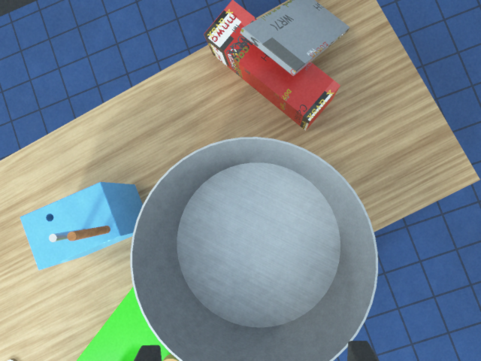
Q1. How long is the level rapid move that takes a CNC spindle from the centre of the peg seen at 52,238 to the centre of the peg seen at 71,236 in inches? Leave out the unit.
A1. 0.7

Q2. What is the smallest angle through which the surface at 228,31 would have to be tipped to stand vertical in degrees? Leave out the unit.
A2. 90

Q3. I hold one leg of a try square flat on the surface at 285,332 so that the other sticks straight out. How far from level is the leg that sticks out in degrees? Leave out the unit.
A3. 13

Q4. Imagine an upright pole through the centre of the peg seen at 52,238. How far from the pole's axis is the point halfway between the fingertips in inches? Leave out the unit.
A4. 5.5

